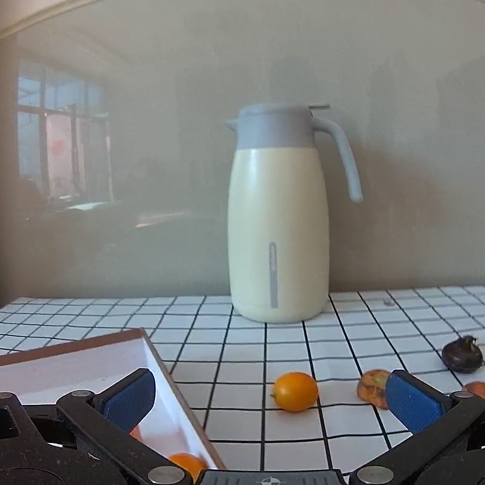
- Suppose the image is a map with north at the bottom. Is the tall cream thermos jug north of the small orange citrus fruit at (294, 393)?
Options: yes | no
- no
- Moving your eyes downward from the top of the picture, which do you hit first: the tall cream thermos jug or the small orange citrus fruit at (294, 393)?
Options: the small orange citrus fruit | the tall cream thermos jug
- the tall cream thermos jug
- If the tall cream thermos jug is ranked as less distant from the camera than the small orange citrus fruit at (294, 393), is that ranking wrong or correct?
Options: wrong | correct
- wrong
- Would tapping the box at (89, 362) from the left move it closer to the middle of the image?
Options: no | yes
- yes
